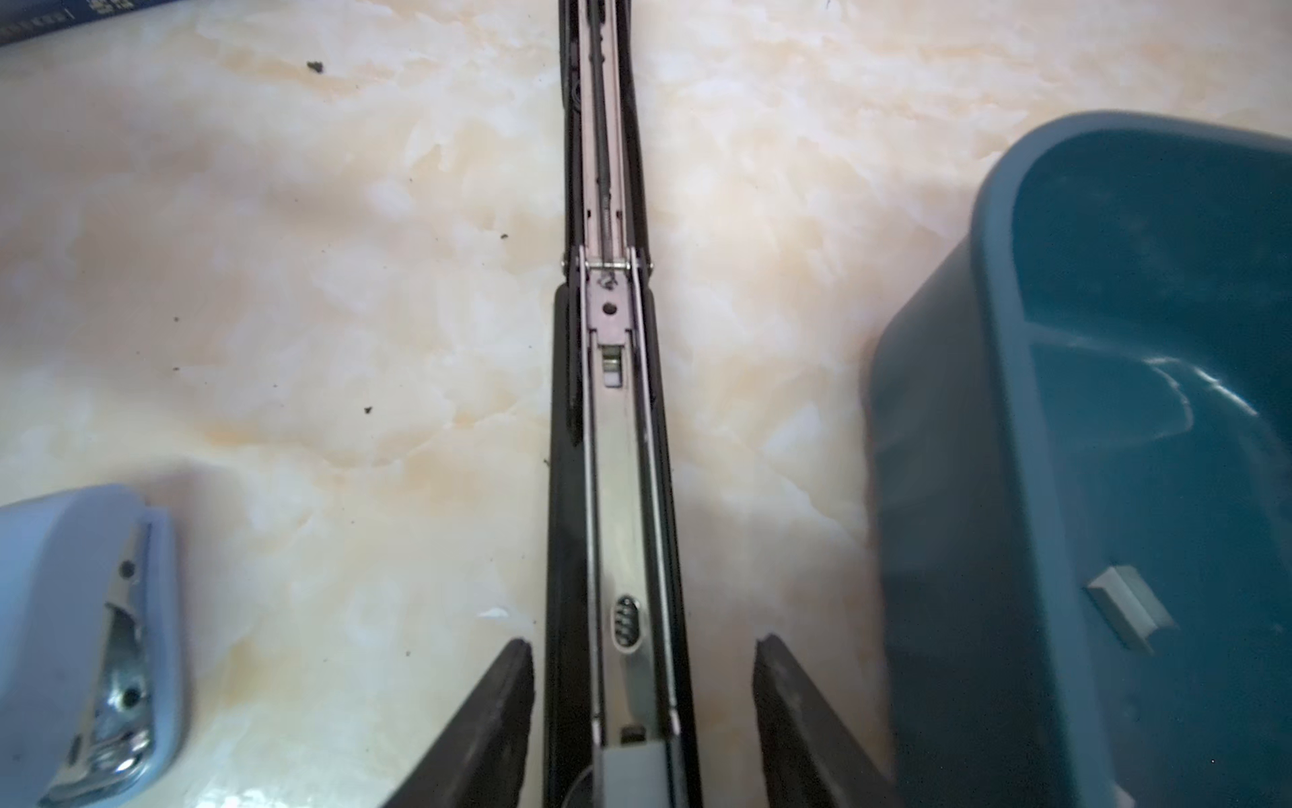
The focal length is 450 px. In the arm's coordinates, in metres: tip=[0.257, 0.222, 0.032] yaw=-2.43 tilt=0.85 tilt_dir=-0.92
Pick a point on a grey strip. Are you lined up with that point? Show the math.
Grey strip: at (630, 773)
Where the gripper would land, going straight down: (636, 663)
Gap right in the image ≈ -0.002 m
Gap up in the image ≈ -0.016 m
Image right, in the arm's axes = (cos(yaw), sin(yaw)) = (cos(-2.43), sin(-2.43)) = (-0.757, -0.653)
Image up, in the arm's axes = (-sin(yaw), cos(yaw)) = (0.653, -0.757)
Move = gap right × image right + gap up × image up = -0.002 × (-0.757, -0.653) + (-0.016) × (0.653, -0.757) = (-0.009, 0.013) m
New position = tip + move = (0.257, 0.222) + (-0.009, 0.013) = (0.248, 0.235) m
Distance to move = √((-0.009)² + 0.013²) = 0.016 m
Lined up (within 0.02 m)? 0.016 < 0.02, so yes
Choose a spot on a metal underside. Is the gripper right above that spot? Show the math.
Metal underside: at (126, 660)
Where the gripper would land, going straight down: (636, 663)
Gap right in the image ≈ -0.113 m
Gap up in the image ≈ 0.001 m
Image right, in the arm's axes = (cos(yaw), sin(yaw)) = (cos(-2.43), sin(-2.43)) = (-0.757, -0.653)
Image up, in the arm's axes = (-sin(yaw), cos(yaw)) = (0.653, -0.757)
Move = gap right × image right + gap up × image up = -0.113 × (-0.757, -0.653) + 0.001 × (0.653, -0.757) = (0.086, 0.073) m
New position = tip + move = (0.257, 0.222) + (0.086, 0.073) = (0.343, 0.295) m
Distance to move = √(0.086² + 0.073²) = 0.113 m
Lined up (within 0.02 m)? 0.113 ≥ 0.02, so no
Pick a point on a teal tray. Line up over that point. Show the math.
Teal tray: at (944, 490)
Where the gripper would land, going straight down: (636, 663)
Gap right in the image ≈ 0.064 m
Gap up in the image ≈ 0.031 m
Image right, in the arm's axes = (cos(yaw), sin(yaw)) = (cos(-2.43), sin(-2.43)) = (-0.757, -0.653)
Image up, in the arm's axes = (-sin(yaw), cos(yaw)) = (0.653, -0.757)
Move = gap right × image right + gap up × image up = 0.064 × (-0.757, -0.653) + 0.031 × (0.653, -0.757) = (-0.028, -0.065) m
New position = tip + move = (0.257, 0.222) + (-0.028, -0.065) = (0.229, 0.157) m
Distance to move = √((-0.028)² + (-0.065)²) = 0.071 m
Lined up to begin with (within 0.02 m)? 0.071 ≥ 0.02, so no
